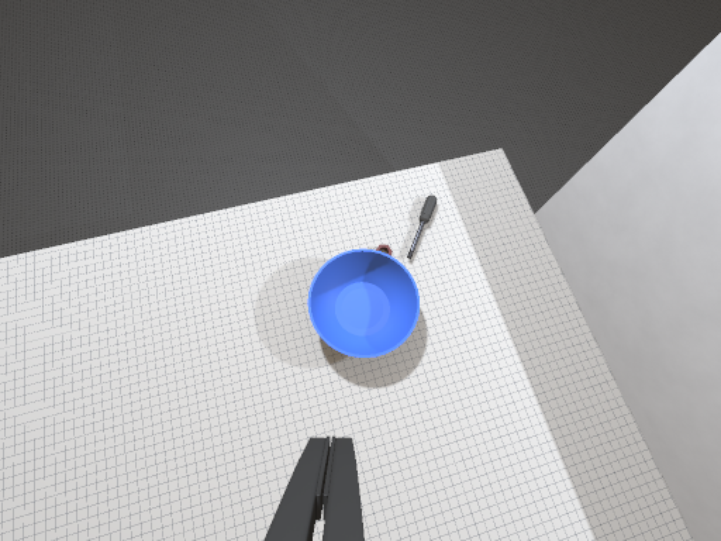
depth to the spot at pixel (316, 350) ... 434 mm
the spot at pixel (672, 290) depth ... 603 mm
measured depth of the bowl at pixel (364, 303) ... 452 mm
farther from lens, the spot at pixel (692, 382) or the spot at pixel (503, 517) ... the spot at pixel (692, 382)
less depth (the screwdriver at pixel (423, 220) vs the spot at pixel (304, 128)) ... the screwdriver at pixel (423, 220)
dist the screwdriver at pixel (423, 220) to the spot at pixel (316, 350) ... 215 mm
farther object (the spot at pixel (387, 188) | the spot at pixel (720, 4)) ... the spot at pixel (720, 4)
